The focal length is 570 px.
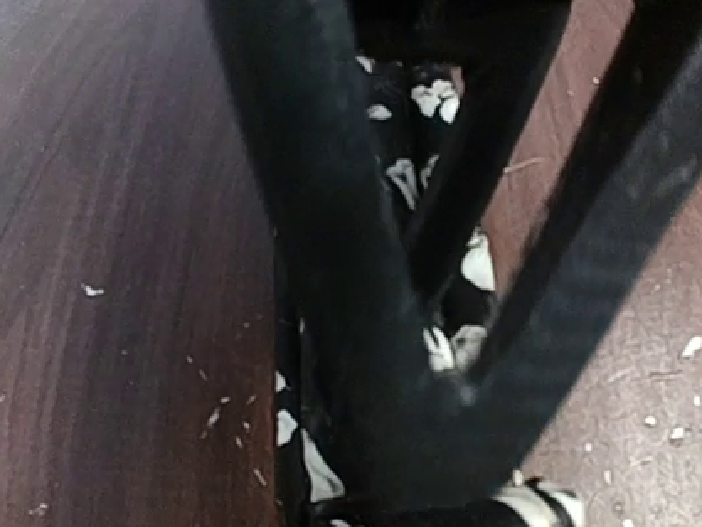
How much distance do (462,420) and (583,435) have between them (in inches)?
2.90

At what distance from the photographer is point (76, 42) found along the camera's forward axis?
23.1 centimetres

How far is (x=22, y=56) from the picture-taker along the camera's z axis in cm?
23.6

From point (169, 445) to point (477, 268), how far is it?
84 mm

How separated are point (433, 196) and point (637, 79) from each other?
5.5cm

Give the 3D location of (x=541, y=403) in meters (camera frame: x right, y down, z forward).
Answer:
(0.019, 0.014, 0.053)

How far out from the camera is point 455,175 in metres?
0.10

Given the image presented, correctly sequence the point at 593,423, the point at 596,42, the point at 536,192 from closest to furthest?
the point at 593,423 < the point at 536,192 < the point at 596,42

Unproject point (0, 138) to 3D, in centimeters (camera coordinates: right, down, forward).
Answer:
(-14.5, -5.0, 20.0)

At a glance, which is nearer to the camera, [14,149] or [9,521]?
[9,521]

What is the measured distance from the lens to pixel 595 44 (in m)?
0.18

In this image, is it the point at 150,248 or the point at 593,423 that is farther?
the point at 150,248

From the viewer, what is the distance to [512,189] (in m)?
0.15

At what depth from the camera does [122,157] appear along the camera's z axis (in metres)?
0.18

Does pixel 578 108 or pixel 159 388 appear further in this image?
pixel 578 108

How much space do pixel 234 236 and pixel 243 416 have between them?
0.05m

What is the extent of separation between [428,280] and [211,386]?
0.06 m

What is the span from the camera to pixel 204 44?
20.9 centimetres

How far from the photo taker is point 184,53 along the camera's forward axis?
8.20 inches

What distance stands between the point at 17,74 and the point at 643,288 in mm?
267

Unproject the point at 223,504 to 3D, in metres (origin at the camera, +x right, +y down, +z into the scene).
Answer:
(-0.029, 0.052, 0.116)

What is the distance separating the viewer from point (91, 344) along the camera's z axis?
0.14 metres

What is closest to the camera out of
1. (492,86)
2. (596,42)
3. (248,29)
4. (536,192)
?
(248,29)
